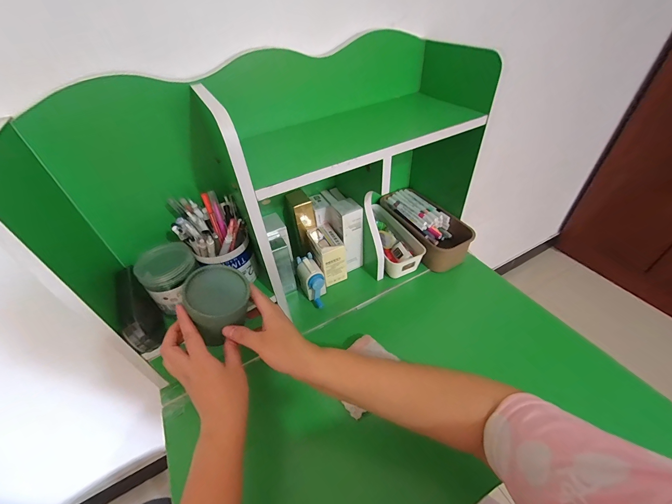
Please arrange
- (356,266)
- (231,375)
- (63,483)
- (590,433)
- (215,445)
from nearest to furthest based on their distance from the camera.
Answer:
(590,433) → (215,445) → (231,375) → (356,266) → (63,483)

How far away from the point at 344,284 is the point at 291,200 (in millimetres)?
225

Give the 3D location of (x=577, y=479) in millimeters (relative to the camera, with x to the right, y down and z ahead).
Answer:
(194, 183, 240)

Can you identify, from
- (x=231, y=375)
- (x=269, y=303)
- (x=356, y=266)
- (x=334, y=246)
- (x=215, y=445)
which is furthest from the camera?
(x=356, y=266)

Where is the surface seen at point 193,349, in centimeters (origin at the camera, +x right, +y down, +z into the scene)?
(-17.7, 12.2, 37.1)

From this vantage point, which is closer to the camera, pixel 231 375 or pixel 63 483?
pixel 231 375

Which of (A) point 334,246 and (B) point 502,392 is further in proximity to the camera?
(A) point 334,246

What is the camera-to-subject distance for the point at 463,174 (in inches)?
25.60

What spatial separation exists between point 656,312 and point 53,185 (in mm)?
1994

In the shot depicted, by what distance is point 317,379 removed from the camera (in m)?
0.377

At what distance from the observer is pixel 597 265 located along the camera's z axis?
139.9 cm

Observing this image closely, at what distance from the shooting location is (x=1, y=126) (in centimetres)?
35.5

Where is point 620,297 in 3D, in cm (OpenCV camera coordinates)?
(133.1, 21.3, 139.7)

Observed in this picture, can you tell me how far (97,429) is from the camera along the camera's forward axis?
85.4cm

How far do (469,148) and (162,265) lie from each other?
0.606 meters

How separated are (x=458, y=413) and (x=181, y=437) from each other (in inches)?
16.95

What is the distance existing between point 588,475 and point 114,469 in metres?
1.207

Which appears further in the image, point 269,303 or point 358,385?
point 269,303

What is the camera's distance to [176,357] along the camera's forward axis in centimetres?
36.8

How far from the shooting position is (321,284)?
0.600 meters

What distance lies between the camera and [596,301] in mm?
1512

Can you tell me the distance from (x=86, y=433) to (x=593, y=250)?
2.070m

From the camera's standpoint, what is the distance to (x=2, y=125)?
1.170ft
